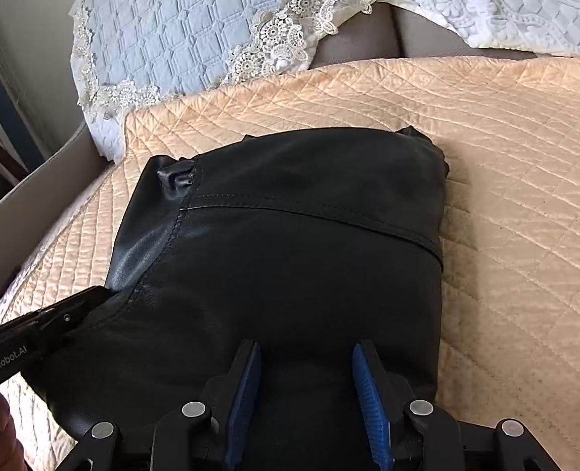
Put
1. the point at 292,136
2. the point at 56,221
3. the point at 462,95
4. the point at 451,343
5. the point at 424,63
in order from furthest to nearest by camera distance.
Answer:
1. the point at 56,221
2. the point at 424,63
3. the point at 462,95
4. the point at 292,136
5. the point at 451,343

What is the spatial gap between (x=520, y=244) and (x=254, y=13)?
0.48 meters

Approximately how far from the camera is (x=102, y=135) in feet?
2.11

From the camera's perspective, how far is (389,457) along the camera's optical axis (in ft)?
0.18

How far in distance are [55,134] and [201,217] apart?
155.1cm

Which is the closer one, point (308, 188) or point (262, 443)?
point (262, 443)

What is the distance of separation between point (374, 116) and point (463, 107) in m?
0.11

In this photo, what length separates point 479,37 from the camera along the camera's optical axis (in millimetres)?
317

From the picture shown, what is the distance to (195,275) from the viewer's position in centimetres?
14.2

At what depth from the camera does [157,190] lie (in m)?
0.21

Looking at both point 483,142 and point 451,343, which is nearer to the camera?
point 451,343

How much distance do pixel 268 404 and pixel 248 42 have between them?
502 mm

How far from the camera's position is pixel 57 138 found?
1160mm

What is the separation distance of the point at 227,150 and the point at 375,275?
0.14m

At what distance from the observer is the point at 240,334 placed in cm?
12.2

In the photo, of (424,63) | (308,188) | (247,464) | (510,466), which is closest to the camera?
(510,466)

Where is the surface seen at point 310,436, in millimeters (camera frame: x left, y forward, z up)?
(-6, 91, -69)

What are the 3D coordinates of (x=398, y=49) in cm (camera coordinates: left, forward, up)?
(-17.4, 43.3, 31.9)

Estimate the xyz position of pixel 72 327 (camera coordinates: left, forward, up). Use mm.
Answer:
(125, 139, -48)

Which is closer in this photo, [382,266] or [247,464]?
[247,464]

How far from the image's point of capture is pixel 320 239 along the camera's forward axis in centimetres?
14.8

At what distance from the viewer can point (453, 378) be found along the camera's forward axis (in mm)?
122

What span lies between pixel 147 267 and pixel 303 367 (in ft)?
0.32
